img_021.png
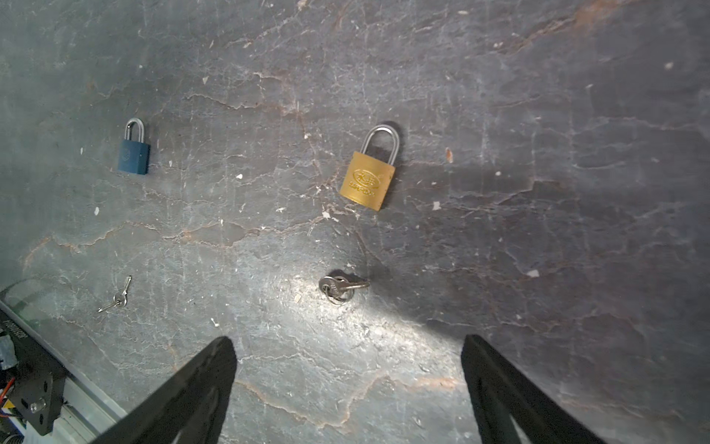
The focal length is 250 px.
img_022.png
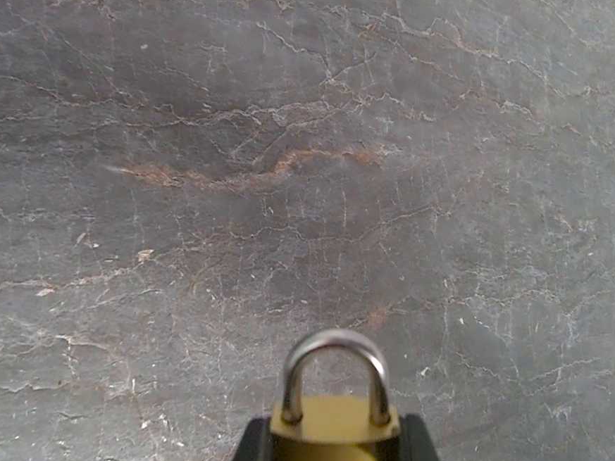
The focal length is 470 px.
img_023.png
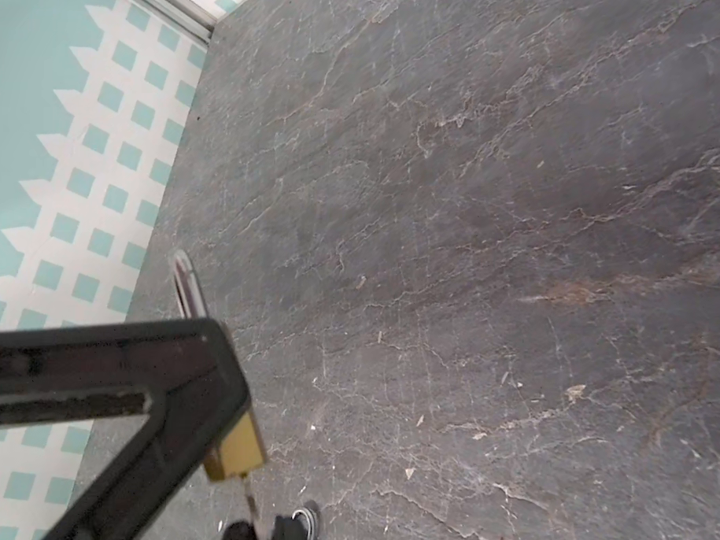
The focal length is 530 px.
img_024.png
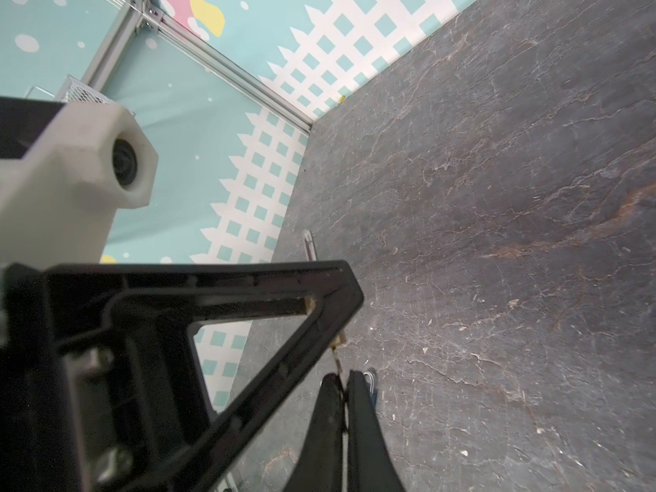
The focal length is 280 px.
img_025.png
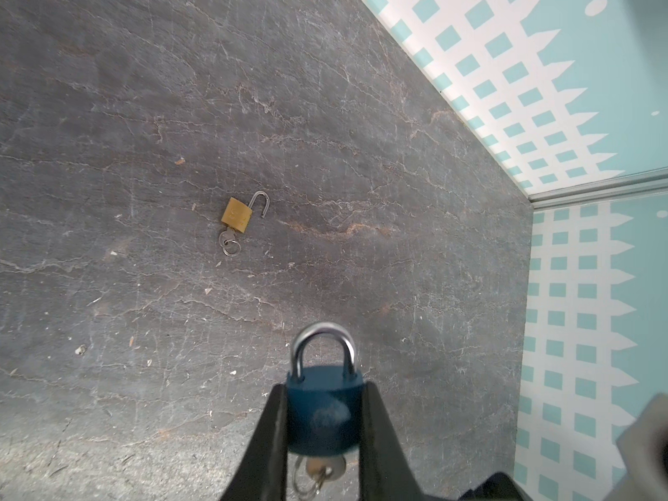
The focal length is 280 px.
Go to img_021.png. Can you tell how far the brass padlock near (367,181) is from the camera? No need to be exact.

13 centimeters

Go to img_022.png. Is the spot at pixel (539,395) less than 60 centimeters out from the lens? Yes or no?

Yes

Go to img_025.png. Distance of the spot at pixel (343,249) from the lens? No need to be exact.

35 centimeters

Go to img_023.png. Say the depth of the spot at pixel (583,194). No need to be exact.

26 centimeters

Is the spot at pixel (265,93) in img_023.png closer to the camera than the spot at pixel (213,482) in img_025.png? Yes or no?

No

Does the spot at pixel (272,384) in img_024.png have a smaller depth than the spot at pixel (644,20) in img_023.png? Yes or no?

Yes

